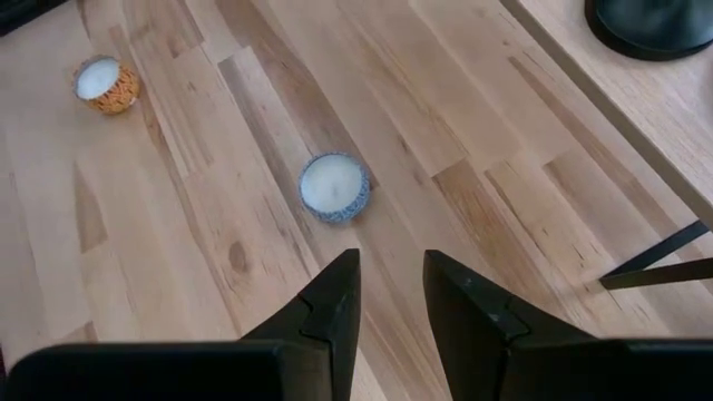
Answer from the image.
To aim straight at the small round candle cup @ (107, 87), how far up or down in the gripper's frame should the gripper travel?
Answer: Up: 1.4 inches.
how far forward must the claw go to be level with the small round candle cup @ (107, 87)
Answer: Roughly 12.1 inches.
The small round candle cup @ (107, 87) sideways from the fingers: how far?
Answer: Left: 11.3 inches.
